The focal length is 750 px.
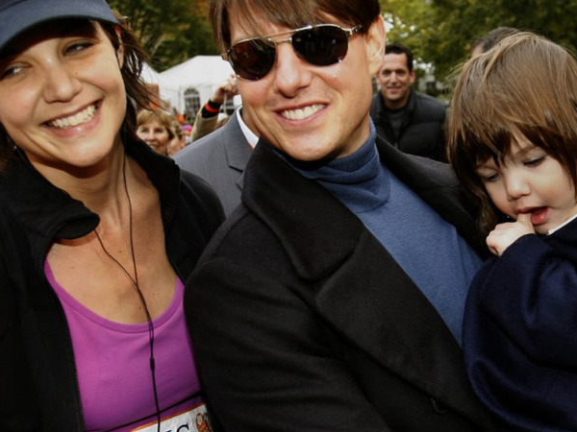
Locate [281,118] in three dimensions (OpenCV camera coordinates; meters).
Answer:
(-0.02, -0.24, 1.84)

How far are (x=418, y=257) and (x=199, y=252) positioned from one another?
2.30 feet

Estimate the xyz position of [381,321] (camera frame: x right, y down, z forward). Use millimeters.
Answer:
(211, 239, 1715)

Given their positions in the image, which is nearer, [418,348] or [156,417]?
[418,348]

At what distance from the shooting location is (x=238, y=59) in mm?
1796

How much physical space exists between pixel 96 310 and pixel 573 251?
1.25 m

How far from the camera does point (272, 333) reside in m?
1.64

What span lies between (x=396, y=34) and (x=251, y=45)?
32377mm

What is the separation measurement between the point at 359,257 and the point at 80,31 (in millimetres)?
934

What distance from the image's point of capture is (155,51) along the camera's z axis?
42.2 m

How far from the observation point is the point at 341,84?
1.85m

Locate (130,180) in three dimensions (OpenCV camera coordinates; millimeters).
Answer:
(-495, -110, 2320)

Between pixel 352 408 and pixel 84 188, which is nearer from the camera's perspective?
pixel 352 408

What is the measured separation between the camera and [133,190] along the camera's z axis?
2.31 meters

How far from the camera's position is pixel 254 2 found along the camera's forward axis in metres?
1.76

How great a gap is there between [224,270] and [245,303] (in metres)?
0.09

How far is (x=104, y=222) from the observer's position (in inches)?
86.5

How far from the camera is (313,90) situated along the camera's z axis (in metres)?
1.82

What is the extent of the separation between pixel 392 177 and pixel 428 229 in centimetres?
20

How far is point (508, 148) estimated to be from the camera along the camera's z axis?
6.68 ft

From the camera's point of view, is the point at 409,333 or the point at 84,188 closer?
the point at 409,333
